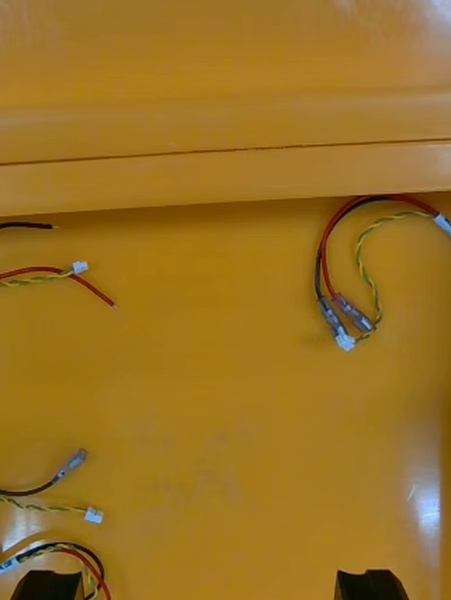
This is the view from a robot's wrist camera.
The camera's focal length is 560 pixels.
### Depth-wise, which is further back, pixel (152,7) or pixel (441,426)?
pixel (441,426)

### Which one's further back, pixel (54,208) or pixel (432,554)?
pixel (432,554)

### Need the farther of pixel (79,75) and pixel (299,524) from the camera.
pixel (299,524)

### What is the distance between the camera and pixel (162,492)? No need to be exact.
0.27 m

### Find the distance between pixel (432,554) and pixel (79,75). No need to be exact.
0.28 m

